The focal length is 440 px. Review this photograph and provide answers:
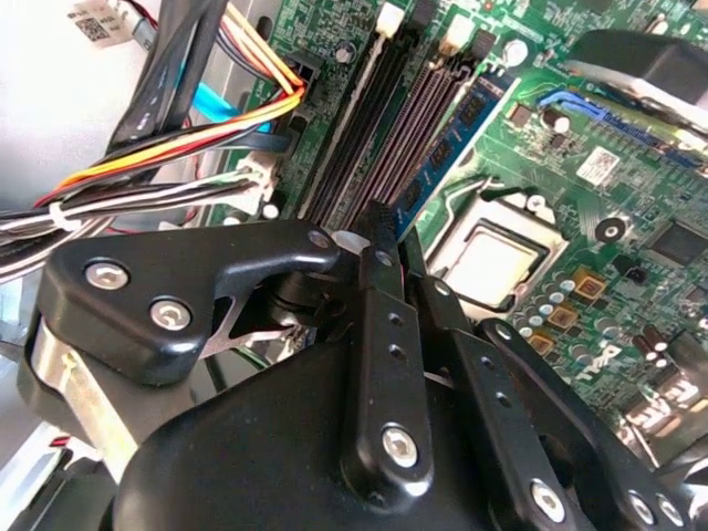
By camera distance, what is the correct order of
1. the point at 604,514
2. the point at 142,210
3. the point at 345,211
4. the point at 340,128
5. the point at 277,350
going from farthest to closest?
the point at 277,350 > the point at 345,211 > the point at 340,128 > the point at 142,210 > the point at 604,514

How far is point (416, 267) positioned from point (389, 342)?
0.06 metres

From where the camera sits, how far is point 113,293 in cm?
7.1

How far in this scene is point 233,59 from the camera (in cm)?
12.0

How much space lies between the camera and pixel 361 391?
0.07m

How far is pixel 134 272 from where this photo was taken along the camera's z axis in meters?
0.08

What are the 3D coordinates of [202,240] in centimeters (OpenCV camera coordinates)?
(-3.2, -0.5, 9.4)

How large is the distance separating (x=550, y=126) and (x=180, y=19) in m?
0.13

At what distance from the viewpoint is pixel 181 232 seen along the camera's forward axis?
3.63 inches

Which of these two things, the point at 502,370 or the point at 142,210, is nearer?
the point at 502,370

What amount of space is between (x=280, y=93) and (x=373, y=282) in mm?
67

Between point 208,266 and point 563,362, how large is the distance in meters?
0.20

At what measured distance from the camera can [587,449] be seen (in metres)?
0.09

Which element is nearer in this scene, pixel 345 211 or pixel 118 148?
pixel 118 148

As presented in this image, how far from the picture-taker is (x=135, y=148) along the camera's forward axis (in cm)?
12.3

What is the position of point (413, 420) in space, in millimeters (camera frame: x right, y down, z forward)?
(10, 26, 71)

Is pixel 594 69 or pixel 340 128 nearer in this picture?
pixel 594 69

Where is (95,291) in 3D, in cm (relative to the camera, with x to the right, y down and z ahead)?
(-4.1, 0.5, 6.9)

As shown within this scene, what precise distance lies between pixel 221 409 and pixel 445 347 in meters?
0.06

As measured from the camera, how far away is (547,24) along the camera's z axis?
0.479 feet

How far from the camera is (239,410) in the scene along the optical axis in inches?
2.63

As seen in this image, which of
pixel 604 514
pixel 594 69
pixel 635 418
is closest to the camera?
pixel 604 514
